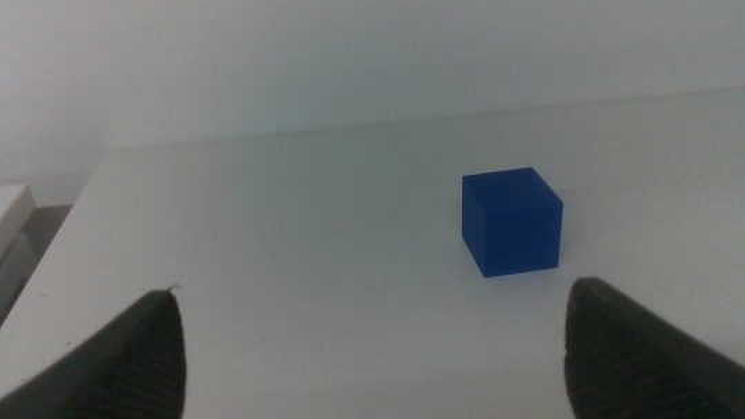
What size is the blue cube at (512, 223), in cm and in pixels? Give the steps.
True size ≈ 6.6 cm
Opposite edges: (506, 172), (519, 272)
Size in pixels = √((519 − 506)² + (272 − 172)²) = 101 px
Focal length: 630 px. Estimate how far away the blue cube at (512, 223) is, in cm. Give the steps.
Distance from the camera = focal length × true size ÷ size in pixels = 630 × 6.6 ÷ 101 = 41.2 cm
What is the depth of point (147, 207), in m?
0.53
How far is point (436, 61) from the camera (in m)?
0.61
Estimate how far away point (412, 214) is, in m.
0.48
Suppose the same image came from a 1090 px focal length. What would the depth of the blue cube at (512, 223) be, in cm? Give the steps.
Distance from the camera = focal length × true size ÷ size in pixels = 1090 × 6.6 ÷ 101 = 71.2 cm
